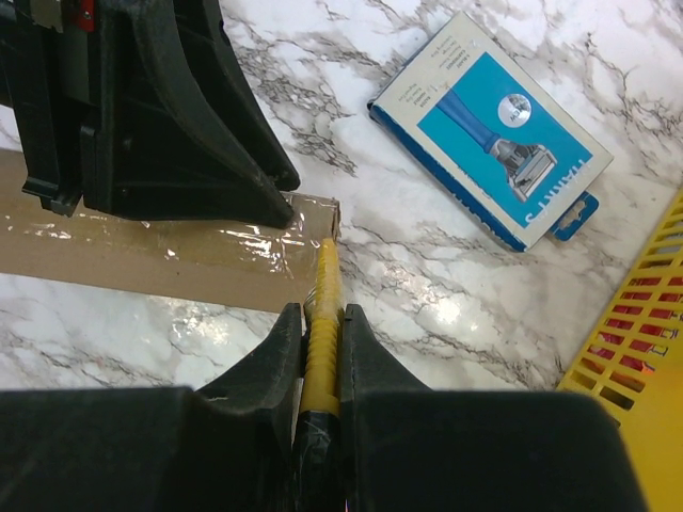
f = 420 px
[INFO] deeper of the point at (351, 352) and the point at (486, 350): The point at (486, 350)
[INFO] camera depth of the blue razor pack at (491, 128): 36.9 cm
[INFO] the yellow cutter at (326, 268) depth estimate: 16.3 cm
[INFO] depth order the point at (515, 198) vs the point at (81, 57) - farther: The point at (515, 198)
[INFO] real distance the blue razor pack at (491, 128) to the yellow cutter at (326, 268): 27.5 cm
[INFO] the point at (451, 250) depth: 39.7 cm
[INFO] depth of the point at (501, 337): 39.9 cm
